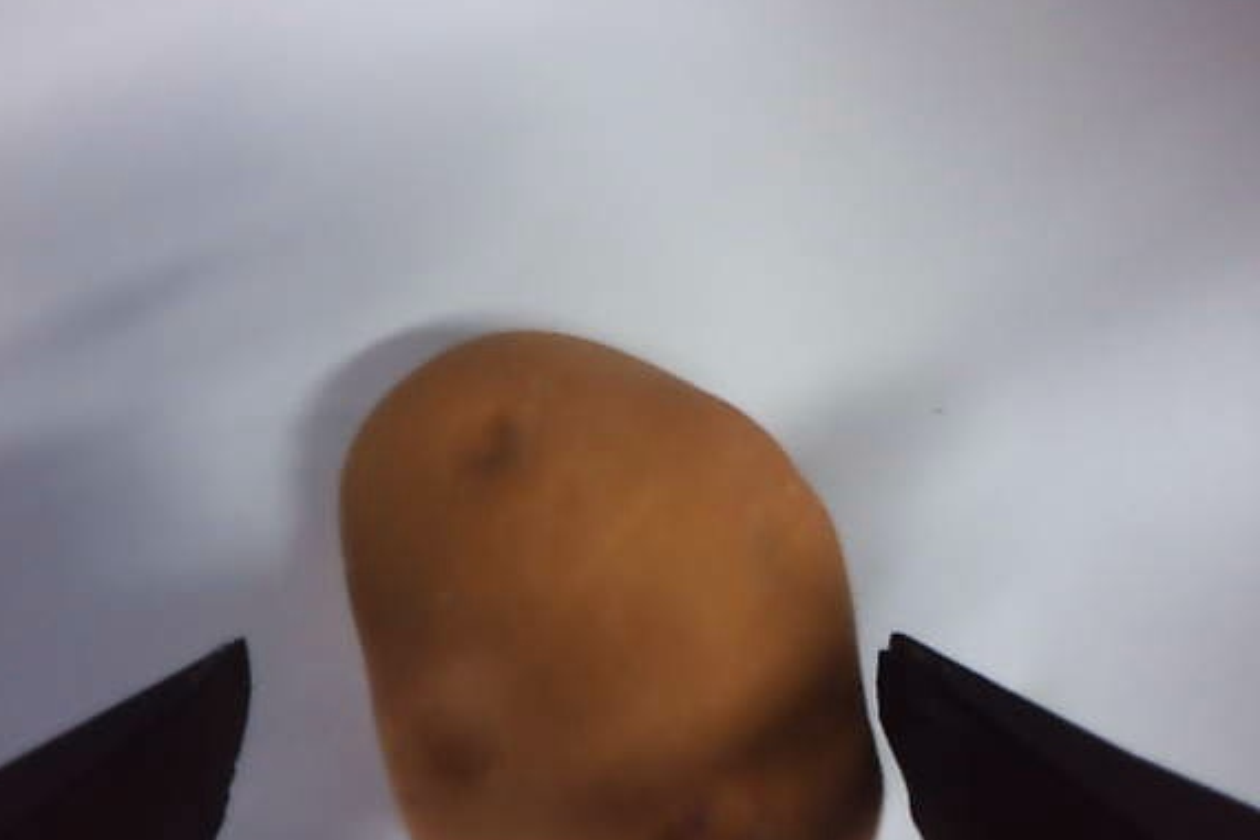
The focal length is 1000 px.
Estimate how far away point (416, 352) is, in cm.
17.6
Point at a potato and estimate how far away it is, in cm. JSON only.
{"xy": [600, 580], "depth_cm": 11.7}
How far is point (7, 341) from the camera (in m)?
0.167
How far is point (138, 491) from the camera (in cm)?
16.7
